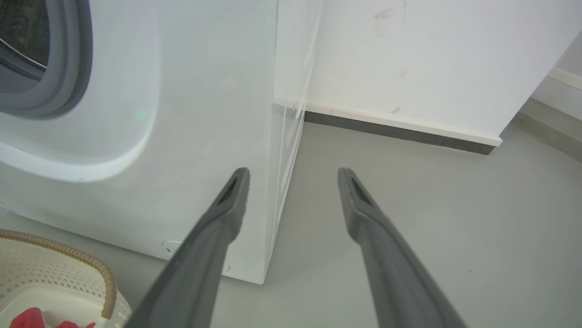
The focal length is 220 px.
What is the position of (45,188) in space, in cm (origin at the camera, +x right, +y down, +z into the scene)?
(-35.1, 3.9, 30.5)

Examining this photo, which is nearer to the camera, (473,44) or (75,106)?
(75,106)

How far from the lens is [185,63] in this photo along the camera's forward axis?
0.445 ft

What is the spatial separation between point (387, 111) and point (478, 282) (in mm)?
529

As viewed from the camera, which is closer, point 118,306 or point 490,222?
point 118,306

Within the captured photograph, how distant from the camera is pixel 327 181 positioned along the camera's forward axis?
2.097 ft

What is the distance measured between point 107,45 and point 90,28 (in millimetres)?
15

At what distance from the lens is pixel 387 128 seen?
802 millimetres

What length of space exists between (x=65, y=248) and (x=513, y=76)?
1.068 meters

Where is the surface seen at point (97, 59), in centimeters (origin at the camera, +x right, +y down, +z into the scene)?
(-15.0, -8.0, 17.0)

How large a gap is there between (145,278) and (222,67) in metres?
0.448

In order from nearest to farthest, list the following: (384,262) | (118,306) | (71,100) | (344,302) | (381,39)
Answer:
(384,262) → (71,100) → (118,306) → (344,302) → (381,39)

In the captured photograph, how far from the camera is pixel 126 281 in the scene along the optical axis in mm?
396

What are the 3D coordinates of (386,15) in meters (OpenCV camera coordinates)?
(0.261, -0.391, 0.590)

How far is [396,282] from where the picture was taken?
6.1cm

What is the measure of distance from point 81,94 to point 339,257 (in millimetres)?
491

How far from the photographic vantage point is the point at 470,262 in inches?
19.48

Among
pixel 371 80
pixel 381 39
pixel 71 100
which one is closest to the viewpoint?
pixel 71 100

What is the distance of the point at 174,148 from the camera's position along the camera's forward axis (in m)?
0.190

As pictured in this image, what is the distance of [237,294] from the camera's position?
41.1 cm

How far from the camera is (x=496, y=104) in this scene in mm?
676

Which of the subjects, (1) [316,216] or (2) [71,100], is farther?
(1) [316,216]

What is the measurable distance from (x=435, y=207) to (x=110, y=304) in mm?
704
